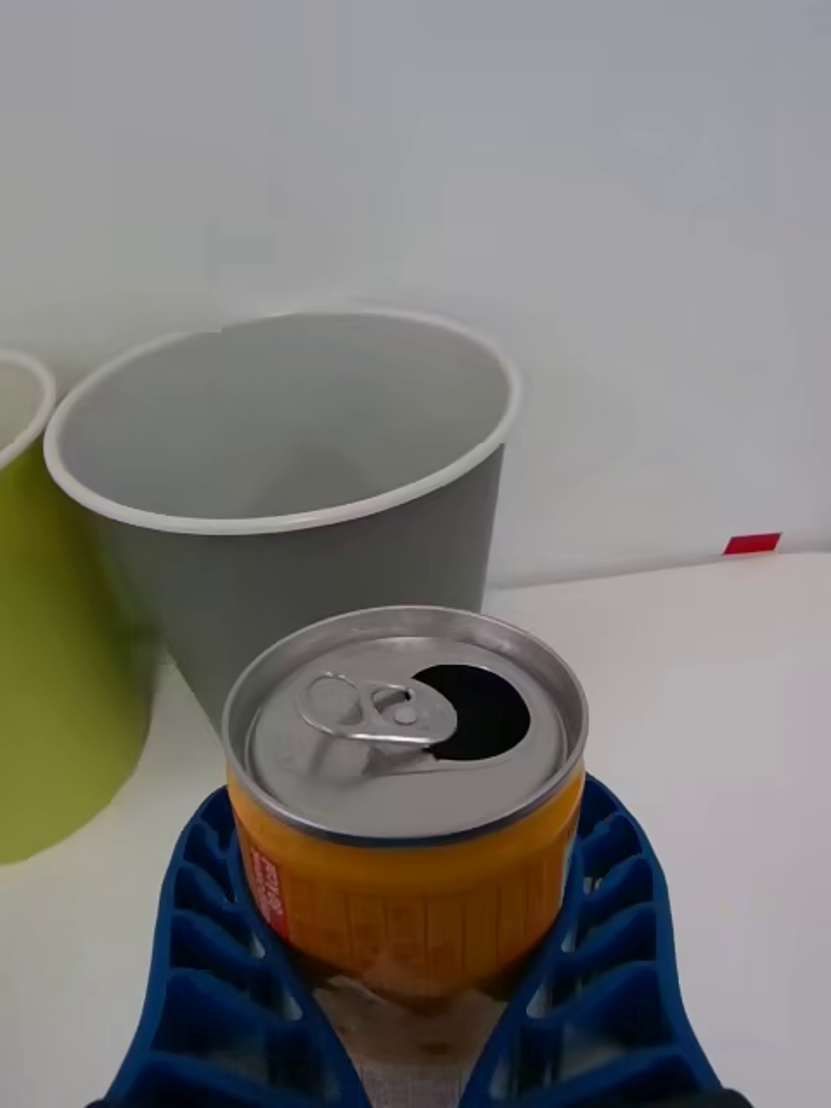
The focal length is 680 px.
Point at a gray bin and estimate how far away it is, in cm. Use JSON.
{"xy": [234, 494], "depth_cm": 41.3}
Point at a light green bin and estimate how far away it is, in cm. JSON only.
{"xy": [73, 682], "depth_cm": 35.0}
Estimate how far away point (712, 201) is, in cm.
37.7
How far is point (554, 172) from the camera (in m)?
0.357
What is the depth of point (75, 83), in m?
0.306
